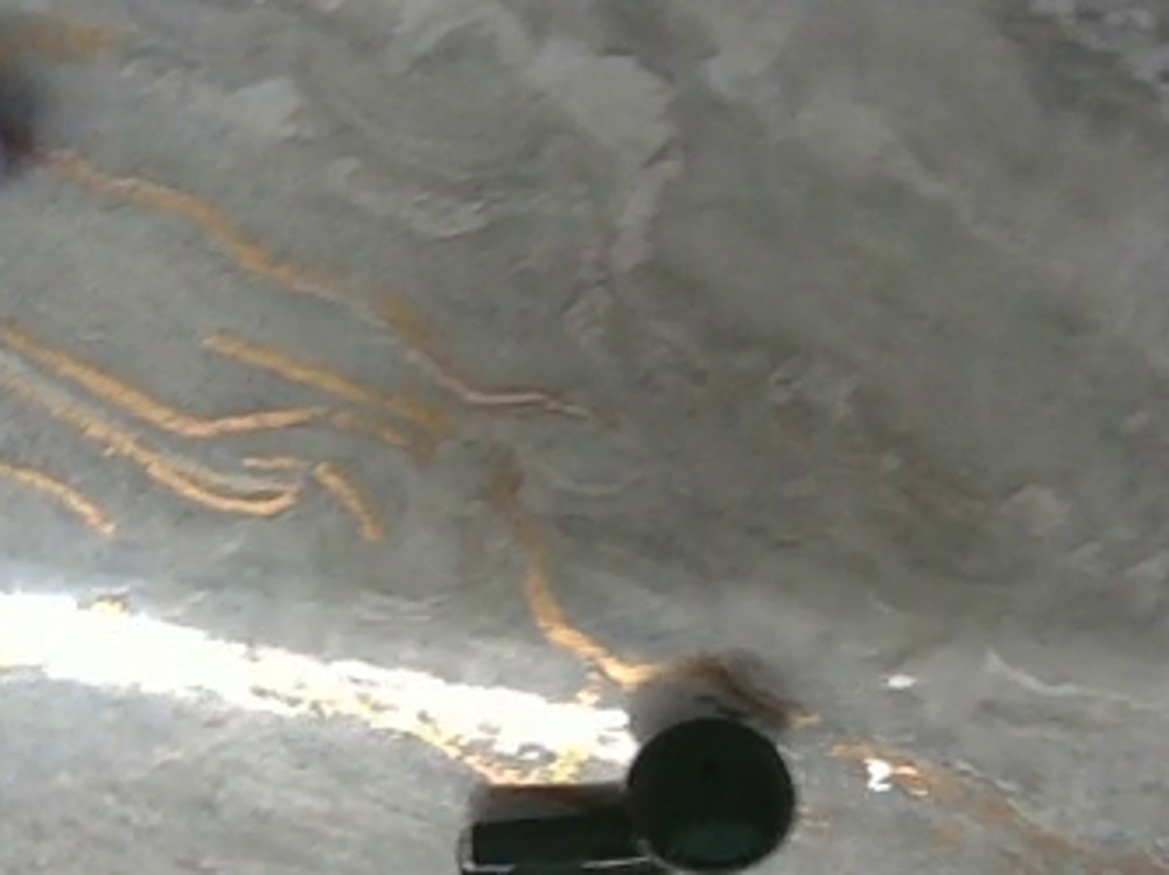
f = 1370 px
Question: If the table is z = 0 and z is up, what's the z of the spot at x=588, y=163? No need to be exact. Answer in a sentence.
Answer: The spot at x=588, y=163 is 0 in above the table.

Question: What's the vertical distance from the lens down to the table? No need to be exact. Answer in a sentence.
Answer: The camera is 5 in above the table.

